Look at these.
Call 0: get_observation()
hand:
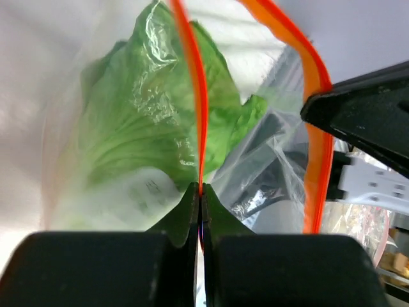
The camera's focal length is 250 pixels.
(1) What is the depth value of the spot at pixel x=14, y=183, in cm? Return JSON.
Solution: {"result_cm": 21.6}
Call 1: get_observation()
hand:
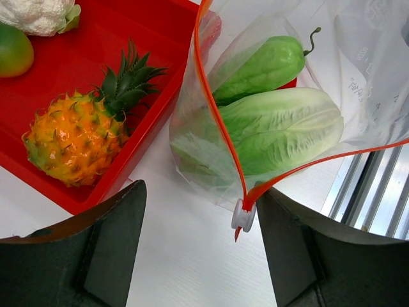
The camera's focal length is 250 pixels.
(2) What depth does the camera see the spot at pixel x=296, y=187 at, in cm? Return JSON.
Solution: {"result_cm": 33.4}
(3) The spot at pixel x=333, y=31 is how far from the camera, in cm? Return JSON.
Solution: {"result_cm": 37.7}
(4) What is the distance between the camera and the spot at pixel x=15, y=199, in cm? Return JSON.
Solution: {"result_cm": 33.9}
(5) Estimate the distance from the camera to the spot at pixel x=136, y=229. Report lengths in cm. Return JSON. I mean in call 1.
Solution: {"result_cm": 12.9}
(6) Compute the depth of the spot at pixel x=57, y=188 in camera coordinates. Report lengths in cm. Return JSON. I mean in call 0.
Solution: {"result_cm": 23.6}
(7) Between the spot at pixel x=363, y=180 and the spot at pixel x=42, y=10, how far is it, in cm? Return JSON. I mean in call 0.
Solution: {"result_cm": 40.3}
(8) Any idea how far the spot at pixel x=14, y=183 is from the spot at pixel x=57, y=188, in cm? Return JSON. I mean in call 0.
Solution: {"result_cm": 3.4}
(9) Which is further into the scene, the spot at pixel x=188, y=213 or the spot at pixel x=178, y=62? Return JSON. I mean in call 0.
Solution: {"result": "spot at pixel x=178, y=62"}
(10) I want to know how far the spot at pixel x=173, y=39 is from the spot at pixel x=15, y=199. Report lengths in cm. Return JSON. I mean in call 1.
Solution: {"result_cm": 32.4}
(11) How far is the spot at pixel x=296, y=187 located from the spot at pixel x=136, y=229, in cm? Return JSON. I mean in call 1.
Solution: {"result_cm": 25.8}
